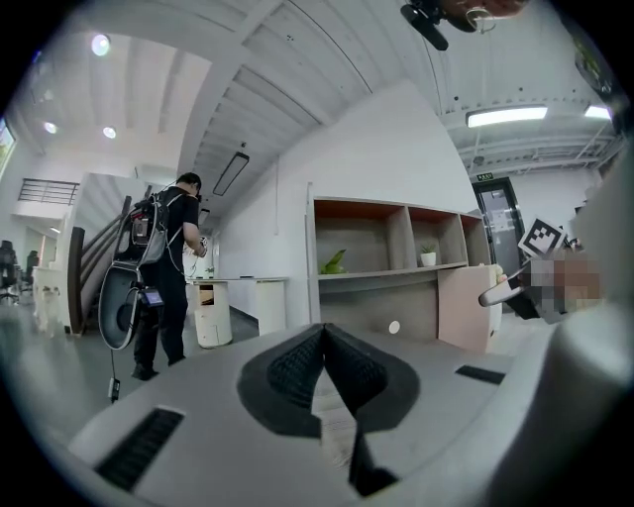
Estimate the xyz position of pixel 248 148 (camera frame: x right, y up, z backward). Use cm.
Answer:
(-106.7, 154.2, -182.0)

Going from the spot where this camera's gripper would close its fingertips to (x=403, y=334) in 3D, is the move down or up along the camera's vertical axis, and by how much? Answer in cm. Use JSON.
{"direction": "down", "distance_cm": 28.0}

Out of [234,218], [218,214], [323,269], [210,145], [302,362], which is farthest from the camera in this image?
[218,214]

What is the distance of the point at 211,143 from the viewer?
1556 millimetres

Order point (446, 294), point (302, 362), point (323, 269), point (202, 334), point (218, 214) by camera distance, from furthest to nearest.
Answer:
point (218, 214)
point (202, 334)
point (446, 294)
point (323, 269)
point (302, 362)

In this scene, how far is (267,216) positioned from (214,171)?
1437mm

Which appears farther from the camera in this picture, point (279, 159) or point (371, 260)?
point (279, 159)

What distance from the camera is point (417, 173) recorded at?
85.8 cm

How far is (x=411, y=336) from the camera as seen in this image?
1.703 feet

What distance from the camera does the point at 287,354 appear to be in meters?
0.067

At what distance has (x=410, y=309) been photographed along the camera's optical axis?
1.750 ft

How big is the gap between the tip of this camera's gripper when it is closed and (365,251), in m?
0.459

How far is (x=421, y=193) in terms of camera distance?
33.12 inches

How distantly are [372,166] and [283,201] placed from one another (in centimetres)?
117.3

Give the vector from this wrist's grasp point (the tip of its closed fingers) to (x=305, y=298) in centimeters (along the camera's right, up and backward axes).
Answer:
(-15.7, -41.6, -135.1)

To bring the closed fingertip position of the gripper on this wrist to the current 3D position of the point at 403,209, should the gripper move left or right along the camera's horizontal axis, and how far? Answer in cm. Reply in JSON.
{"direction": "right", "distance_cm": 26.7}

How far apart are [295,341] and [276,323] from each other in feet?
5.481

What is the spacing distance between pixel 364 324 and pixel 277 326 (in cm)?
132.1

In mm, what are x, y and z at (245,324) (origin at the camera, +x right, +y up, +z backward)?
(-1200, -1156, -2103)

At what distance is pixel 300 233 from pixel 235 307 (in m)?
2.350

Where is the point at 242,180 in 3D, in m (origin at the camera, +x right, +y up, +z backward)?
(-1.506, 1.380, -2.530)

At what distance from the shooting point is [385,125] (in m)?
1.007

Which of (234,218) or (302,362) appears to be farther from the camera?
(234,218)

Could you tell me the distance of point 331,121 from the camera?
1355 millimetres

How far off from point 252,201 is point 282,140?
118.6 cm

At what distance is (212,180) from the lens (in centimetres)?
234.6

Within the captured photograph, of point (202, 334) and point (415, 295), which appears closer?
point (415, 295)
